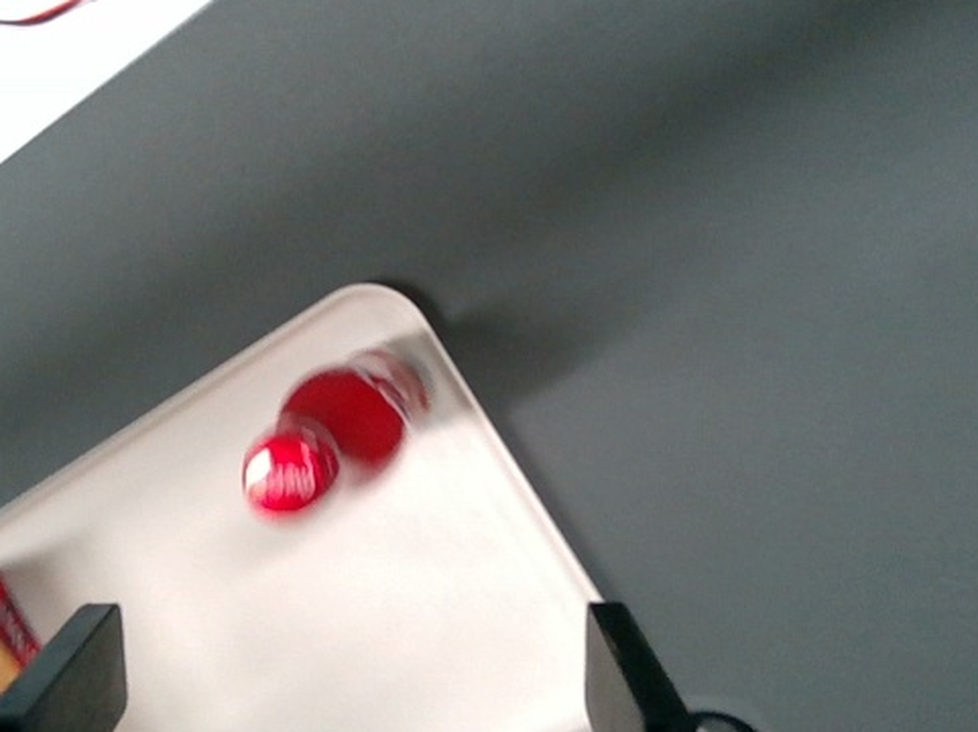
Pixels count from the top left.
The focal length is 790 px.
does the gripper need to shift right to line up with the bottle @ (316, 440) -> No.
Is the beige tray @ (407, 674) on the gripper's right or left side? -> Right.
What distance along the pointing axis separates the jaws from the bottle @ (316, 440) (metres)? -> 0.129 m.
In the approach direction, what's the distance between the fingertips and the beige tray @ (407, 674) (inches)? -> 9.6 in.
